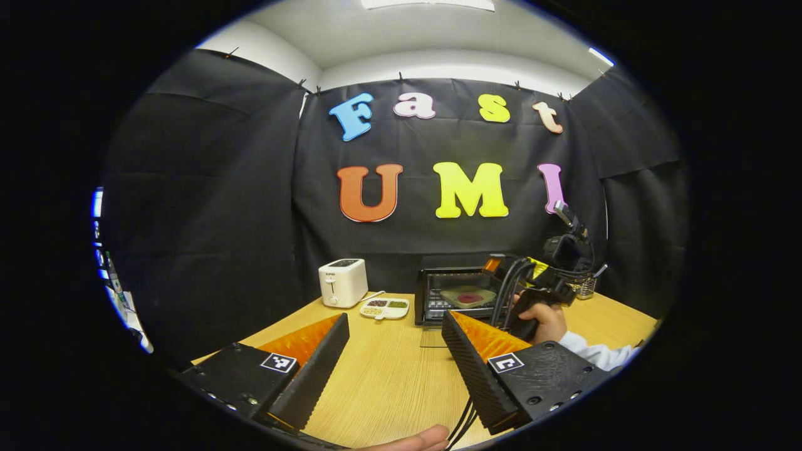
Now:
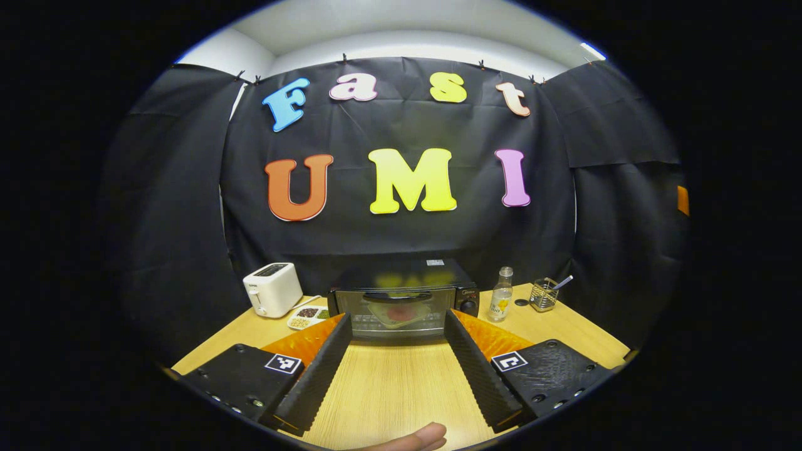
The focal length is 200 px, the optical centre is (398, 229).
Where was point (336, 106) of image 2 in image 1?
[400, 122]
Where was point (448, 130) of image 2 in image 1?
[498, 147]
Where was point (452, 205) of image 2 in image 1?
[505, 212]
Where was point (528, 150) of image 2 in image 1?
[564, 164]
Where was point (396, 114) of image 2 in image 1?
[454, 131]
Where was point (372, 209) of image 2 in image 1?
[437, 214]
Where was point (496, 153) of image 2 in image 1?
[538, 167]
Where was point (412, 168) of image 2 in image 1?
[470, 179]
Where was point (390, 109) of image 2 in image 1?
[448, 127]
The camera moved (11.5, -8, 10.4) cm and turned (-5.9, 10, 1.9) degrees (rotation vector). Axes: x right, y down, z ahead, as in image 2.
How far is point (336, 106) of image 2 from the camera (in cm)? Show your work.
In image 1: (400, 122)
Lens distortion: too large to triangulate
Estimated depth ≈ 68.0 cm
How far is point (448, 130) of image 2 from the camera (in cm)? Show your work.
In image 1: (498, 147)
Lens distortion: too large to triangulate
Estimated depth ≈ 73.4 cm
